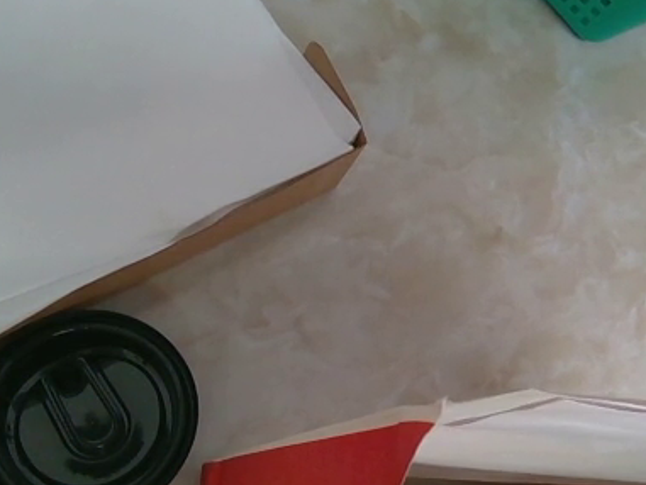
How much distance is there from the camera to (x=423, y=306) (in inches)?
14.72

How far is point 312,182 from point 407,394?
0.124 meters

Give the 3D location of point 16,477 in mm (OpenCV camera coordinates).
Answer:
(-121, 93, 267)

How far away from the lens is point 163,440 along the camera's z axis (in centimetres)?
29.5

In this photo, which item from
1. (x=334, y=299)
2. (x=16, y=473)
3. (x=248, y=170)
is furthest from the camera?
(x=334, y=299)

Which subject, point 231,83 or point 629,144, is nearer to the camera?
point 231,83

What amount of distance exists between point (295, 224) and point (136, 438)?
138 mm

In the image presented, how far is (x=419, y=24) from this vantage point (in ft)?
1.404

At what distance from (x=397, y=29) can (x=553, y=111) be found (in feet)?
0.380

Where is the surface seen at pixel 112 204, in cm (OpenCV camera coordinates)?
(-9.1, -1.6, 30.3)

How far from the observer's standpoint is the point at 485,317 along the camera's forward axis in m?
0.381

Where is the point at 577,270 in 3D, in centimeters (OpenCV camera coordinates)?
(16.0, 1.7, 40.6)

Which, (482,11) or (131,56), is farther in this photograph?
(482,11)

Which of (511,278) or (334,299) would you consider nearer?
(334,299)

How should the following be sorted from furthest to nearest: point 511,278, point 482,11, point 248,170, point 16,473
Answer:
point 482,11
point 511,278
point 248,170
point 16,473

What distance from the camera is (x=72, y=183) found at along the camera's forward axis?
0.302m

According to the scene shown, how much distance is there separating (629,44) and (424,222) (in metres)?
0.223

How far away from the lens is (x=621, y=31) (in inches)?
17.04

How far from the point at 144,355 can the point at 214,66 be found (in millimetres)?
142

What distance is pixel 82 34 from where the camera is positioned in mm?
323

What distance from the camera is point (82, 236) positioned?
29.4 centimetres

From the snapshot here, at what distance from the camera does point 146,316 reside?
0.337 meters

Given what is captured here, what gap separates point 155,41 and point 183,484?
211mm
